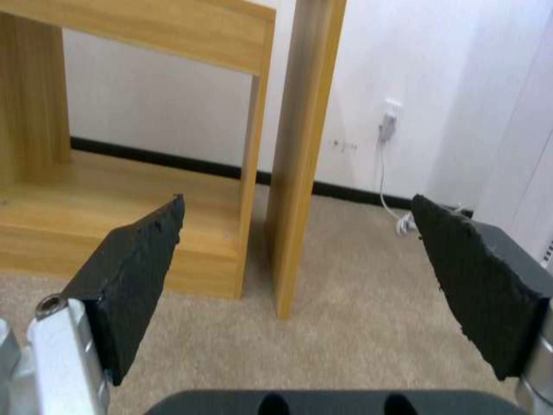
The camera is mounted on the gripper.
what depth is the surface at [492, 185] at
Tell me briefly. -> Depth: 1003 millimeters.
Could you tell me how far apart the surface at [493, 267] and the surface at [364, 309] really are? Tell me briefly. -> My estimate is 734 millimeters.
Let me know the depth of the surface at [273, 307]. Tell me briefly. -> 699 millimeters.
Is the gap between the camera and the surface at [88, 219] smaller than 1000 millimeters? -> yes
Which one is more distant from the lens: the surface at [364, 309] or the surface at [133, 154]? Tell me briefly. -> The surface at [133, 154], by depth.
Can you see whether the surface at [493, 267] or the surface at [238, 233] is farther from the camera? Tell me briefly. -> I'd go with the surface at [238, 233].
